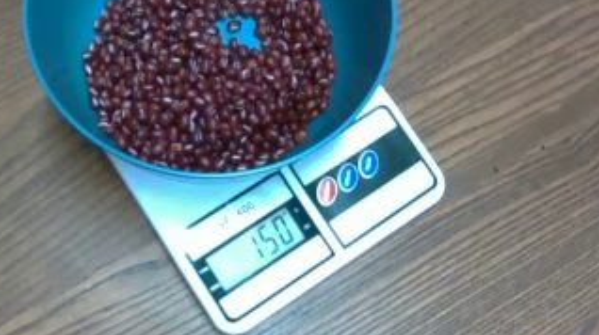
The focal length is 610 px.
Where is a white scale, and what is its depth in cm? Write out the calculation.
Pixel: (260, 234)
Endpoints: (170, 251), (398, 109)
Span in pixels = sqrt((398 - 170)^2 + (251 - 109)^2) = 269 px
Actual span: about 15.2 cm
Distance from the camera = focal length * actual span / span in pixels = 610 * 15.2 / 269 = 34.5 cm
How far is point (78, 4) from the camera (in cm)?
31.8
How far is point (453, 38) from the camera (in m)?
0.387
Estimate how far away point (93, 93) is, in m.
0.326
